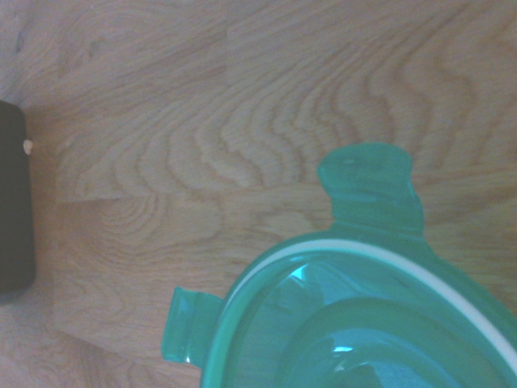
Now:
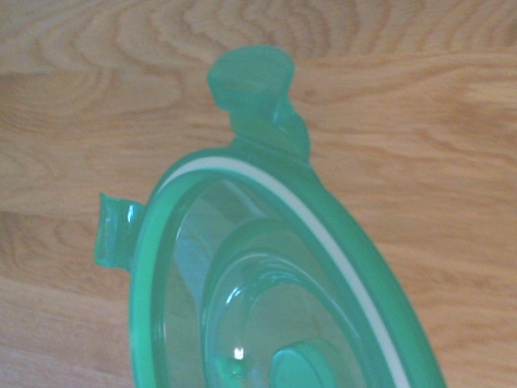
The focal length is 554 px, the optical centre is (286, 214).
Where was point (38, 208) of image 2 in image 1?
[115, 343]
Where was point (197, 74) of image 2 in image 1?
[234, 200]
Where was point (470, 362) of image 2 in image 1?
out of view
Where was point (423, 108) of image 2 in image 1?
[493, 250]
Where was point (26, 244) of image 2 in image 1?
[107, 380]
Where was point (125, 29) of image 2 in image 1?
[174, 153]
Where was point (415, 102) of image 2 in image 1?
[480, 240]
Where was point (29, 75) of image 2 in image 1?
[109, 203]
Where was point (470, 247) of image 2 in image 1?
out of view
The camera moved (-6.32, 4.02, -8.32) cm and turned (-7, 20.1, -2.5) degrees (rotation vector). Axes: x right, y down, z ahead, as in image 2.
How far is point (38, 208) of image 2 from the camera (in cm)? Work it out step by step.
Same point in image 1: (115, 343)
Lens distortion: small
With the camera's turn undone = (115, 343) rotated by (7, -20.1, 2.5) degrees = (-133, 277)
Disparity in x = -133 - 38 = -171 px
Pixels from centre = -133 - 286 = -419 px
Depth = (focal length * move right - pixels from centre * move ahead) / disparity = (554 * (-6.32) - (-419) * (-8.32)) / (-171) = (-3501.28 - 3486.08) / (-171) = -6987.36 / (-171) = 40.9 cm
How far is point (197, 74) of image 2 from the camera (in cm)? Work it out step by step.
Same point in image 1: (234, 200)
Lens distortion: small
With the camera's turn undone = (234, 200) rotated by (7, -20.1, 2.5) degrees = (22, 119)
Disparity in x = 22 - 197 = -175 px
Pixels from centre = 22 - 286 = -264 px
Depth = (focal length * move right - pixels from centre * move ahead) / disparity = (554 * (-6.32) - (-264) * (-8.32)) / (-175) = (-3501.28 - 2196.48) / (-175) = -5697.76 / (-175) = 32.6 cm
